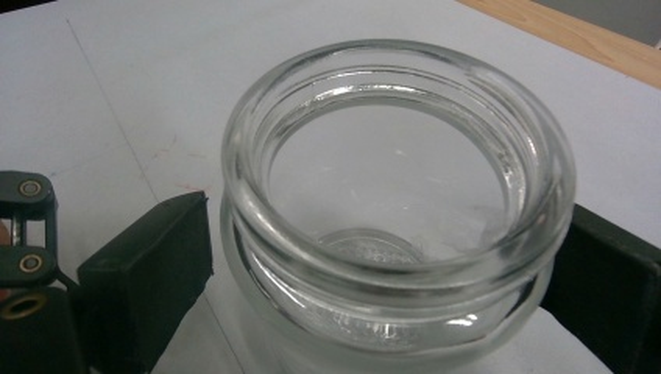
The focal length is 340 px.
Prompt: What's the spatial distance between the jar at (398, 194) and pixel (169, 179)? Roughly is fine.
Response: I'd say 0.13 metres.

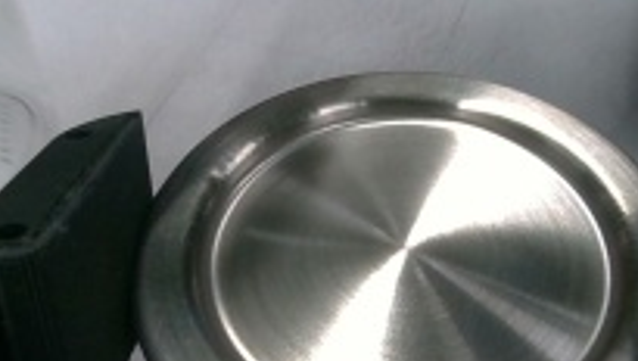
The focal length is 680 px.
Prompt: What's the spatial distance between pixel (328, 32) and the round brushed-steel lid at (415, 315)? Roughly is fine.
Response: I'd say 0.21 metres.

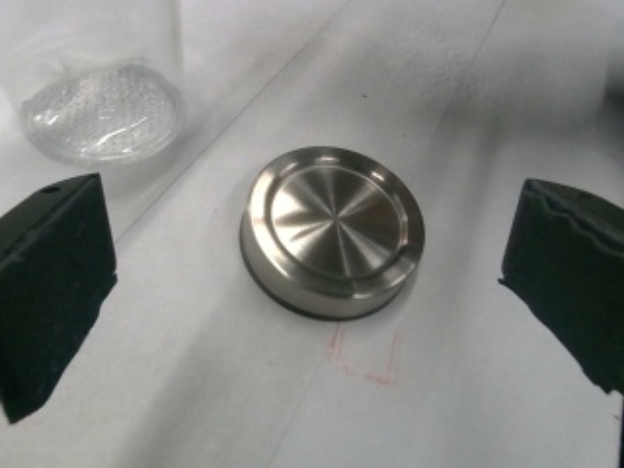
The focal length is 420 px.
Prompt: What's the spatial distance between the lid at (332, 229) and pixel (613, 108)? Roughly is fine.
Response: I'd say 0.23 metres.

